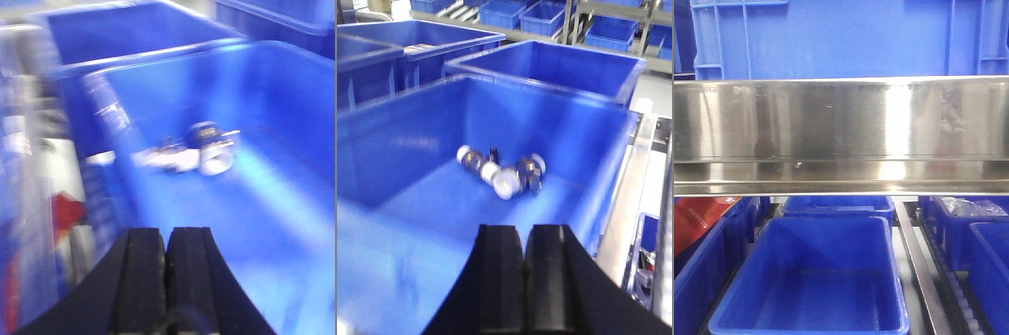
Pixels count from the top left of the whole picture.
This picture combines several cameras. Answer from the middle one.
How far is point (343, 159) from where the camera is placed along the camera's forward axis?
17.07 inches

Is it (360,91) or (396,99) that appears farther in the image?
(360,91)

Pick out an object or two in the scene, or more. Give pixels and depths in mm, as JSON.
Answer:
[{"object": "large blue box", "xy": [385, 146], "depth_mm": 494}, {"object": "roller track", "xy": [666, 230], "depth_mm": 585}]

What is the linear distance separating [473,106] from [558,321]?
0.600 metres

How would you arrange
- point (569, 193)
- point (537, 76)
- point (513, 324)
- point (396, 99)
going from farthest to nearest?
point (537, 76) → point (569, 193) → point (396, 99) → point (513, 324)

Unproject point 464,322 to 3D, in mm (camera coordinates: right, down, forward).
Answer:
(-8, 33, 77)

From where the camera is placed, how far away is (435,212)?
528 millimetres

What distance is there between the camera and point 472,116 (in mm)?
670

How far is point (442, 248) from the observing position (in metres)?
0.235

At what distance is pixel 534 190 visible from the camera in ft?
1.891

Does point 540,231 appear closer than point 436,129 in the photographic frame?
Yes

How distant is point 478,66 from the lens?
0.769 metres

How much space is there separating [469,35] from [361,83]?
562mm

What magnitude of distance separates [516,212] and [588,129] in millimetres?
189

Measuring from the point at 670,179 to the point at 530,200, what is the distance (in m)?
0.363

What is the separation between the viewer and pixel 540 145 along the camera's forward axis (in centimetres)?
63.7

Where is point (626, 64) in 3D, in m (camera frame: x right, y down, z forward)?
(0.337, -0.286, 0.946)

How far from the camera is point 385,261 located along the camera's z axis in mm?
264
